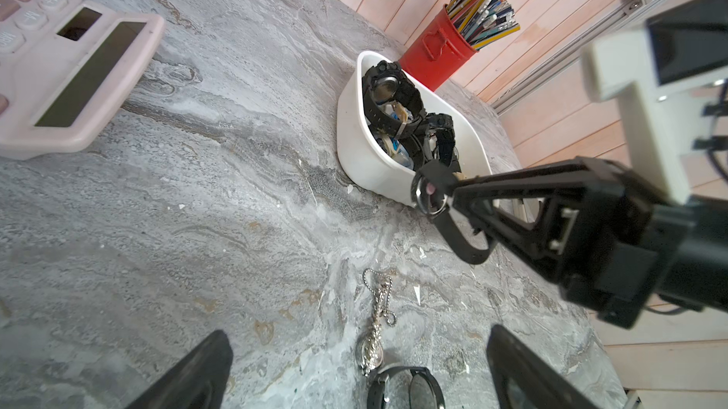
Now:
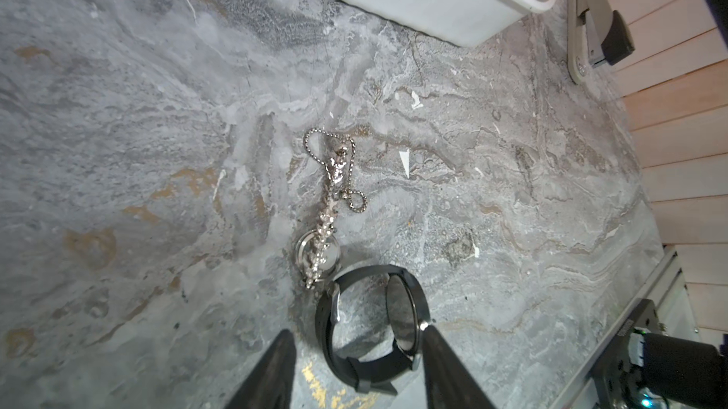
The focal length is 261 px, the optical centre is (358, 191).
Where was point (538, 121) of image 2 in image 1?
[501, 270]
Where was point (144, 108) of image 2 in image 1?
[292, 253]
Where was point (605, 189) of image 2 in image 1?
[560, 328]
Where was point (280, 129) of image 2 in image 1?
[351, 268]
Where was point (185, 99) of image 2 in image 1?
[309, 249]
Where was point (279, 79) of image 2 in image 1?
[351, 239]
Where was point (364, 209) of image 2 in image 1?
[395, 324]
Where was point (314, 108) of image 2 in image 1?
[368, 256]
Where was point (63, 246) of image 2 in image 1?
[252, 328]
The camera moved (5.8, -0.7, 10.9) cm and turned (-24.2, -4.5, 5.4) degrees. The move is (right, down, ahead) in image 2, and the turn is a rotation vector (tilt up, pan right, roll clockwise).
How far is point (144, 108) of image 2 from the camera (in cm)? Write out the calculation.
Same point in image 1: (292, 253)
Lens distortion: small
Without the rotation = (292, 253) rotated by (24.2, 4.5, -5.4) degrees = (315, 146)
Parallax in x = 315 - 144 = 171 px
Pixels from centre = 315 - 358 = -43 px
Depth = (focal length * move right - pixels from centre * move ahead) / parallax = (261 * 5.8 - (-43) * 10.9) / 171 = (1513.8 - (-468.7)) / 171 = 1982.5 / 171 = 11.6 cm
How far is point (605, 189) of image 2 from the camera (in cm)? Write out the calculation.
Same point in image 1: (560, 328)
Lens distortion: small, but non-square pixels can throw off triangulation
Depth ≈ 35.9 cm
